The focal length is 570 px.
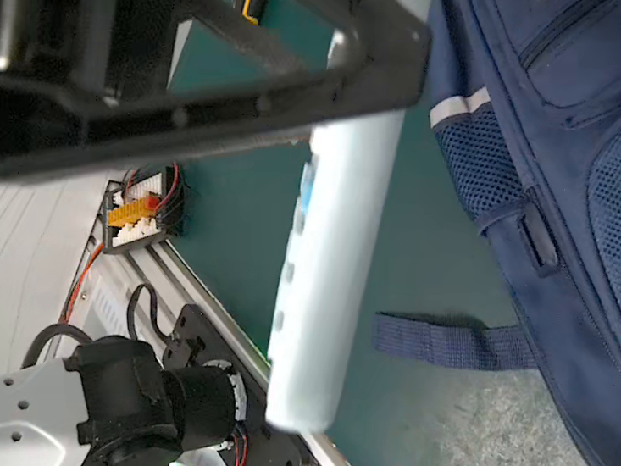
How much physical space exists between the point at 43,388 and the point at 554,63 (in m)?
0.349

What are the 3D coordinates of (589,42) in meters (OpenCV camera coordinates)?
(0.130, -0.083, 0.257)

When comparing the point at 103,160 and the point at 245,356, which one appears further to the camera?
the point at 245,356

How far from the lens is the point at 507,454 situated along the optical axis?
34.5 cm

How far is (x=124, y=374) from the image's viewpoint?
0.404m

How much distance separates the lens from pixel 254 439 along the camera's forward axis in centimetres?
47.7

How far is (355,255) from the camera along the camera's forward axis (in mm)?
130

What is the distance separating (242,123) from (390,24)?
0.033m

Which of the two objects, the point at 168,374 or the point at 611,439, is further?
the point at 168,374

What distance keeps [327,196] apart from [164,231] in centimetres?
48.9

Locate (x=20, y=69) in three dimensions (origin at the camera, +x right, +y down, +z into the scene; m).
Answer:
(-0.046, -0.025, 0.093)

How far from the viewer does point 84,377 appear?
1.286 ft

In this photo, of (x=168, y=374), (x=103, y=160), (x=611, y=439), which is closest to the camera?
(x=103, y=160)

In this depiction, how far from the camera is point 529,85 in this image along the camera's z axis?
0.280 meters

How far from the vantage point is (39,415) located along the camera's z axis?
0.361 m

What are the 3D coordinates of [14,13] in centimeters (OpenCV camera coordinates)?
(-4.6, -3.2, 9.0)

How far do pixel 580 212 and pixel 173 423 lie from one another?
0.306 m

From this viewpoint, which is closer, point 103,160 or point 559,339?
point 103,160

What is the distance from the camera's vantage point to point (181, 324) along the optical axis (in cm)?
56.4

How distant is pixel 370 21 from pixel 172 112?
41mm

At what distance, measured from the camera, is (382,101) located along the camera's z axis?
11.1 centimetres

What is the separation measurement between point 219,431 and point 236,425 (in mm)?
19

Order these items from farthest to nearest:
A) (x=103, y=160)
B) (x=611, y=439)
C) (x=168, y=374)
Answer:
(x=168, y=374) > (x=611, y=439) > (x=103, y=160)
